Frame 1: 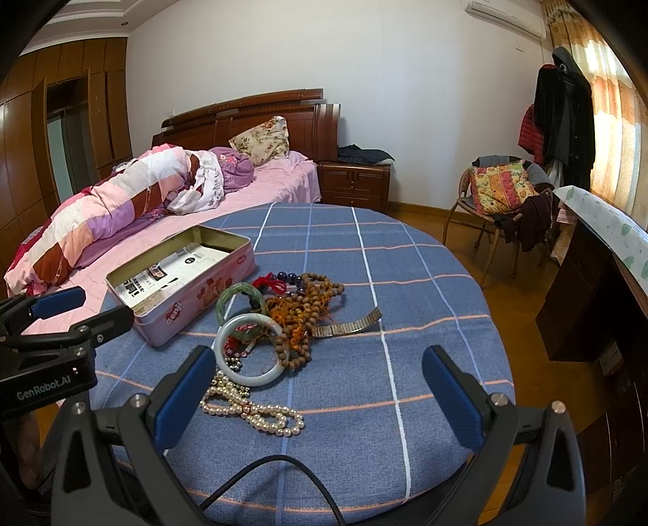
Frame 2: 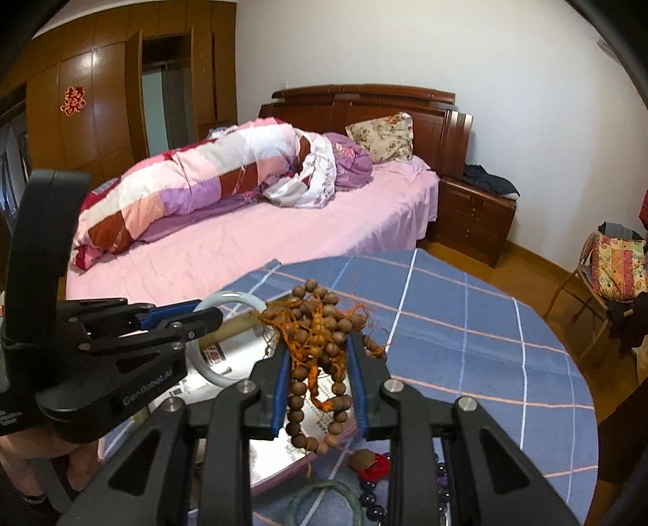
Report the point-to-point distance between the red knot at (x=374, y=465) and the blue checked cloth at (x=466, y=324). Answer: Roughly 0.7 ft
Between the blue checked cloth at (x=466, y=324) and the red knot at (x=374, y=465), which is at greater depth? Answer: The blue checked cloth
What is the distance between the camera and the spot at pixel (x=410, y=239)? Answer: Roughly 3.6 ft
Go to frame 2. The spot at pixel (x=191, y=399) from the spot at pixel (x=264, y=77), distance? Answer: Roughly 9.8 ft
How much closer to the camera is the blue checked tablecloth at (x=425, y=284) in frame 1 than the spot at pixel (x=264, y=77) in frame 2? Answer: 5.7 ft
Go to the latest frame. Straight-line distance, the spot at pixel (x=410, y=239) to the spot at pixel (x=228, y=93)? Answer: Roughly 9.2 ft
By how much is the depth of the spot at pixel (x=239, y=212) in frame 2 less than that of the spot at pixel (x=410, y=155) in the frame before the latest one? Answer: 2.9 ft
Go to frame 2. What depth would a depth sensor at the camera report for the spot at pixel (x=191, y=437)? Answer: Roughly 0.2 ft
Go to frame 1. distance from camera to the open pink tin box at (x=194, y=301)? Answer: Roughly 0.9 ft
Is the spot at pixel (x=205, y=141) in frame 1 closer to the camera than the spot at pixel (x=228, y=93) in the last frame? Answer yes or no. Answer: Yes
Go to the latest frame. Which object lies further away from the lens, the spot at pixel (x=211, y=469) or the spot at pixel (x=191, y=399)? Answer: The spot at pixel (x=191, y=399)
